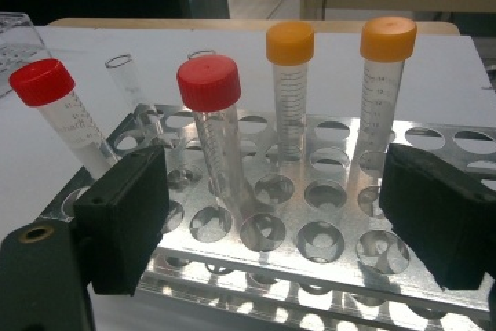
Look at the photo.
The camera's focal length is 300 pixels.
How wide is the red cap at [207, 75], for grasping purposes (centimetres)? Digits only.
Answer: 2.0
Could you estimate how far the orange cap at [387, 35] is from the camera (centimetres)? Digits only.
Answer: 11.5
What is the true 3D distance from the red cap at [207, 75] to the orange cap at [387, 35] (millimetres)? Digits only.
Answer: 72
